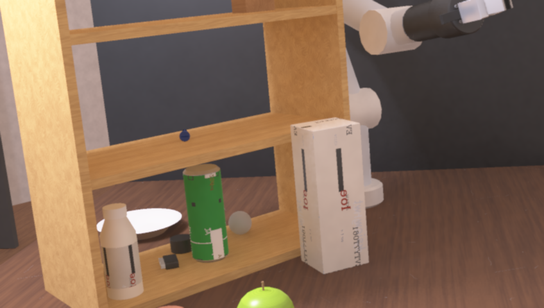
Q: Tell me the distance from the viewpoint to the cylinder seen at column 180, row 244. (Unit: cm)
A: 112.8
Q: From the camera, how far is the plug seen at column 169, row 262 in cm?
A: 107.0
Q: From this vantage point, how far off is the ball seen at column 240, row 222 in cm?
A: 118.0
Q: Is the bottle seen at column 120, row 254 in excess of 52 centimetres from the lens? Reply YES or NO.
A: YES
